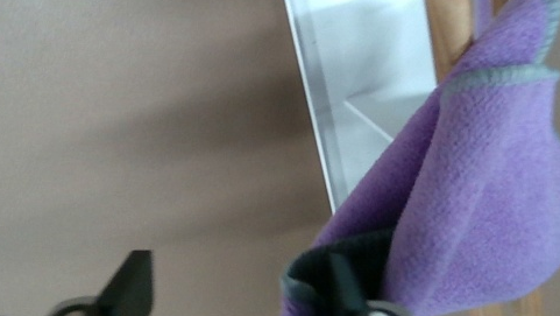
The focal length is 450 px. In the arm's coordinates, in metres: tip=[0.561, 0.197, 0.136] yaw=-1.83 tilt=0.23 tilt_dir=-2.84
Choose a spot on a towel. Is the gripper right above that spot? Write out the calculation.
Towel: pixel (487, 209)
Spot straight below the gripper: (226, 154)
Offset right in the picture ≈ 0.087 m
Offset up in the picture ≈ 0.030 m, after correcting for the viewing angle (in raw pixels, the point is below the landing spot)
Picture right, in the arm's axes = (cos(yaw), sin(yaw)) = (cos(-1.83), sin(-1.83)) = (-0.256, -0.967)
Picture up, in the arm's axes = (-sin(yaw), cos(yaw)) = (0.967, -0.256)
Move = offset right * picture right + offset up * picture up = 0.087 * (-0.256, -0.967) + 0.030 * (0.967, -0.256) = (0.007, -0.092) m
Goal = tip + move = (0.561, 0.197) + (0.007, -0.092) = (0.568, 0.105) m
Distance to move = sqrt(0.007^2 + (-0.092)^2) = 0.092 m
Lined up (within 0.02 m)? 0.092 >= 0.02, so no
